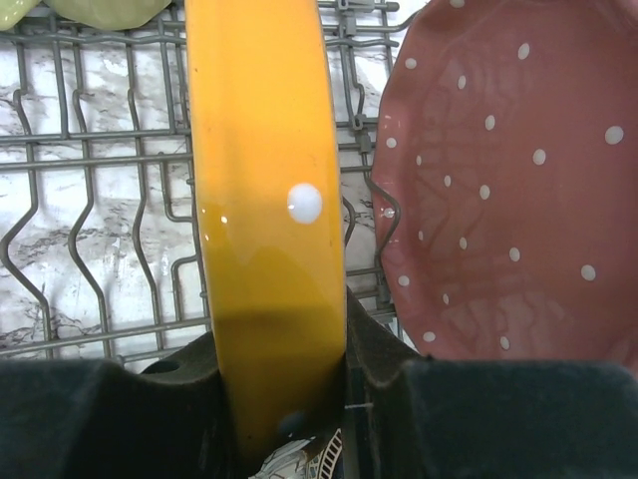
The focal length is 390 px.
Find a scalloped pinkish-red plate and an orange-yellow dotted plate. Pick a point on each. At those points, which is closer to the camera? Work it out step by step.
Scalloped pinkish-red plate: at (505, 160), depth ~ 16.8 cm
Orange-yellow dotted plate: at (266, 165), depth ~ 7.2 cm
Compare the depths: 7.2 < 16.8
Closer: orange-yellow dotted plate
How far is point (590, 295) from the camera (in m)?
0.133
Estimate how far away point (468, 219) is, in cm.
19.8
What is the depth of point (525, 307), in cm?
16.2
